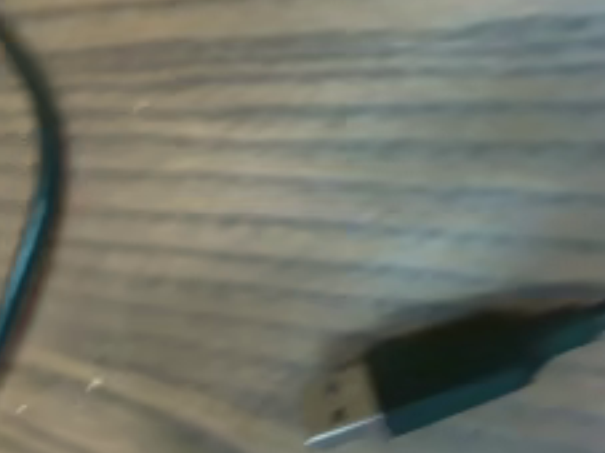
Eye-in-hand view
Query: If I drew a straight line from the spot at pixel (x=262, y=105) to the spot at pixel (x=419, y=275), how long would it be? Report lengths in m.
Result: 0.044 m
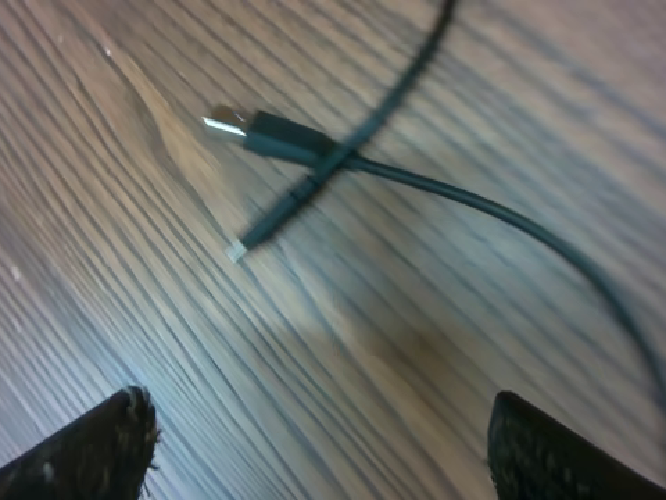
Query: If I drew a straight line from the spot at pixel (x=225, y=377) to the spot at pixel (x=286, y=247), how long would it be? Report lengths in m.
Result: 0.050 m
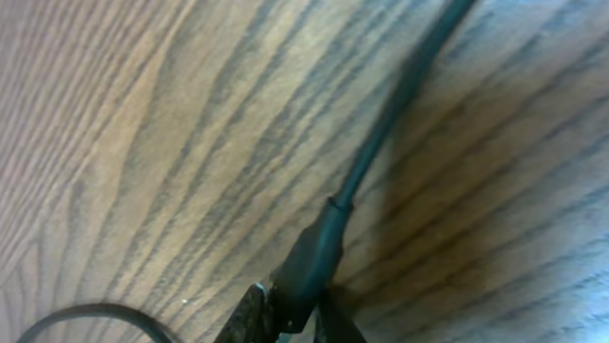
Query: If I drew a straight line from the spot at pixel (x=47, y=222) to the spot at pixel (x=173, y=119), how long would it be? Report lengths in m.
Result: 0.096 m
